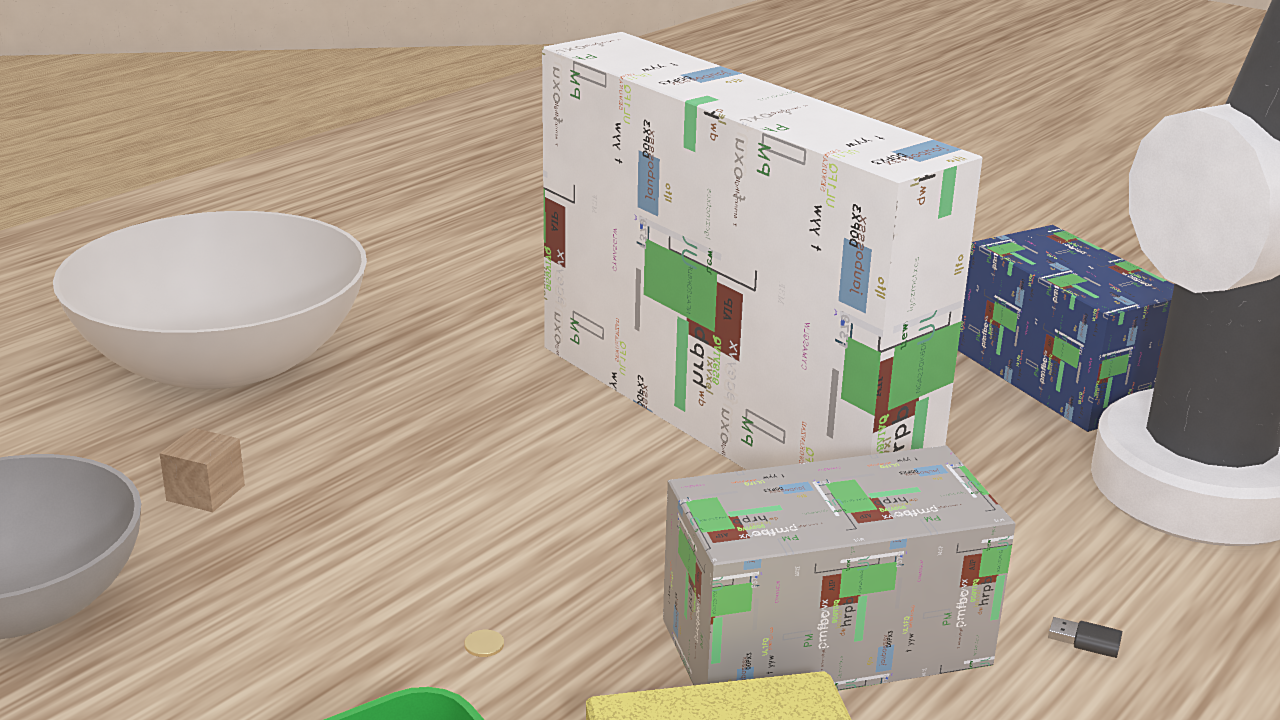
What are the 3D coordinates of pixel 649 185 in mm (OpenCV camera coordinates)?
(5, -96, 837)

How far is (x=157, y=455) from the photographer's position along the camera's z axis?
2.761 feet

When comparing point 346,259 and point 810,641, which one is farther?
point 346,259

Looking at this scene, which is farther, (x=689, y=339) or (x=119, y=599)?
(x=689, y=339)

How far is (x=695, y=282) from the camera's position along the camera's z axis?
0.829 meters

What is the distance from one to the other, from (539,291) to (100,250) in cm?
28.5

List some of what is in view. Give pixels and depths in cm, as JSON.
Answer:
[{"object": "coin", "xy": [484, 643], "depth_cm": 69.5}, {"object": "bowl", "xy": [212, 293], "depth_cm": 99.2}]

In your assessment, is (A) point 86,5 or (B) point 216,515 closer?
(B) point 216,515

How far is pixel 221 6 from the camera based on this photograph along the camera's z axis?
13.096 feet

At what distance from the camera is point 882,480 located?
0.684m

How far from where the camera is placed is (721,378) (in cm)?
83.4

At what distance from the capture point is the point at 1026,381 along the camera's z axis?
92.4cm

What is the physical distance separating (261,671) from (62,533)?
14.8 centimetres

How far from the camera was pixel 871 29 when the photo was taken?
5.539 feet

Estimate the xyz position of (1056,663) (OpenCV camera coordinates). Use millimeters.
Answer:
(190, 138, 694)

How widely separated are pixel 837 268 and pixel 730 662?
20.3cm

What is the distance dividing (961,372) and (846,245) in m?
0.252

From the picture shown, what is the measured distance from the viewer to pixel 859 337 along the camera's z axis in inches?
29.14
